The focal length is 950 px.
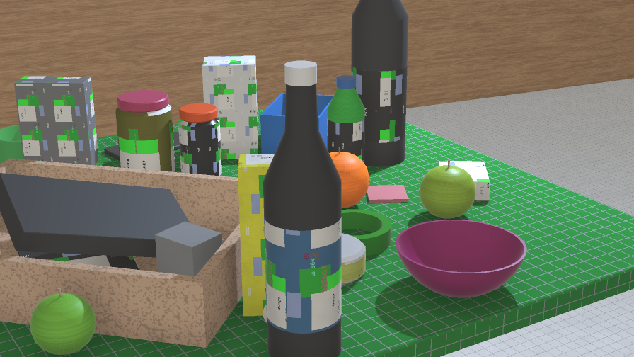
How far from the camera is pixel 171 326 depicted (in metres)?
0.988

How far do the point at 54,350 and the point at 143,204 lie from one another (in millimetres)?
271

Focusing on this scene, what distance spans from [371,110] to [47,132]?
1.599ft

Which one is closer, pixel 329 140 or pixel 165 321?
pixel 165 321

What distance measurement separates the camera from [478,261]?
1.149 metres

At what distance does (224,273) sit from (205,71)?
0.542 metres

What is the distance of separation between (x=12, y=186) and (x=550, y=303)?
63.2 cm

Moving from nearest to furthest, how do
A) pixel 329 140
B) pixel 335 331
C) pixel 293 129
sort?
1. pixel 293 129
2. pixel 335 331
3. pixel 329 140

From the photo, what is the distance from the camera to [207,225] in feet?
4.163

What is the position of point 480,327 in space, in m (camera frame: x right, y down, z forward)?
(0.179, 0.163, 1.040)

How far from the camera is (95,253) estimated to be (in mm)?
1096

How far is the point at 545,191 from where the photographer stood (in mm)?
1398

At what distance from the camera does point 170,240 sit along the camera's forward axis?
3.506 ft

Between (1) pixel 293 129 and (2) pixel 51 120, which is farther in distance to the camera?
(2) pixel 51 120

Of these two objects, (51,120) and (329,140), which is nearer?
(51,120)

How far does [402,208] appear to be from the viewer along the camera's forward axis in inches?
52.75

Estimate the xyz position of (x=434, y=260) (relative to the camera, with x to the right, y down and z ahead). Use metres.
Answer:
(0.142, 0.099, 1.153)

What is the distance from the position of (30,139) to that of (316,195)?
0.623 metres

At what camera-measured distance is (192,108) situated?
1.423 metres

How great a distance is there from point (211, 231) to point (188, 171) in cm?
35.7

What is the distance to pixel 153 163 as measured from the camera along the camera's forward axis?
56.14 inches

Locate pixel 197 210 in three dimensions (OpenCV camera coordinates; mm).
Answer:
(-159, 42, 1264)

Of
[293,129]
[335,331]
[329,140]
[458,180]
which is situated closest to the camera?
[293,129]
